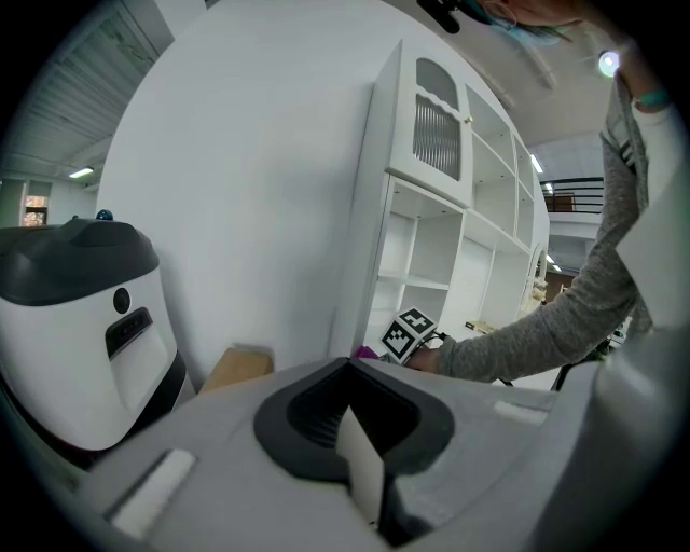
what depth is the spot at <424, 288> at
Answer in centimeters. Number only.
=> 56.5
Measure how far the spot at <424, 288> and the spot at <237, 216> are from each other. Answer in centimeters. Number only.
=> 71.6
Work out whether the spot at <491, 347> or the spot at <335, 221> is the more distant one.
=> spot at <335, 221>
